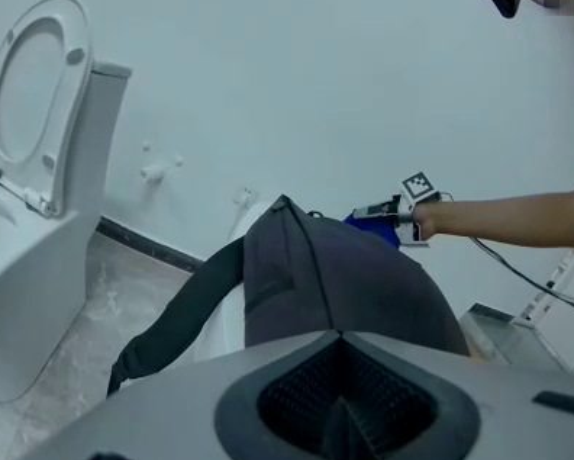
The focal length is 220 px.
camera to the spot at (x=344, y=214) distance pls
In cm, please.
approx. 86.9 centimeters

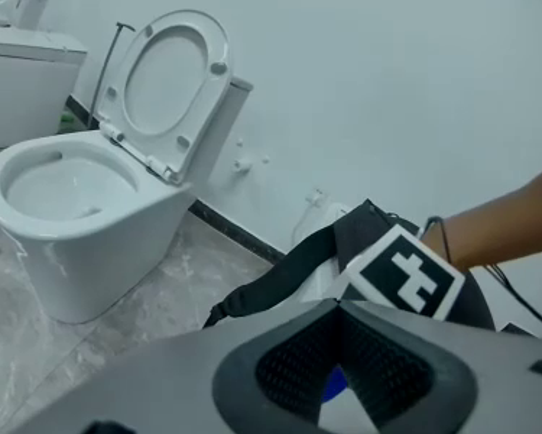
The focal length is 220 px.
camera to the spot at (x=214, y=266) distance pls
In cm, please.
approx. 99.2 centimeters

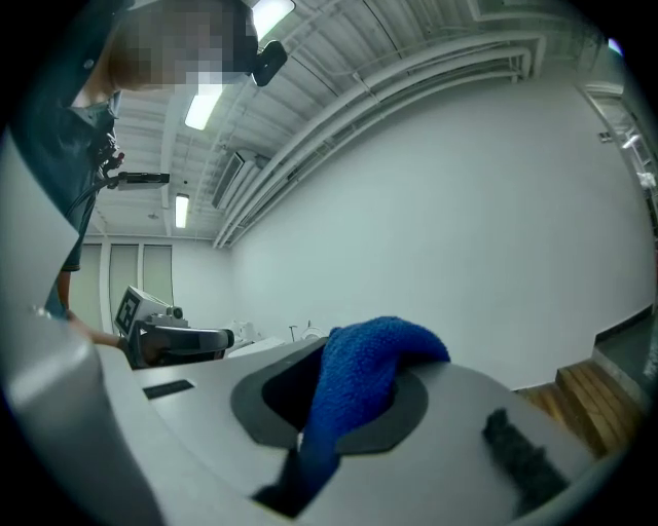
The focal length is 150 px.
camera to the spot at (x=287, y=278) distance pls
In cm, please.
approx. 212.3 centimeters

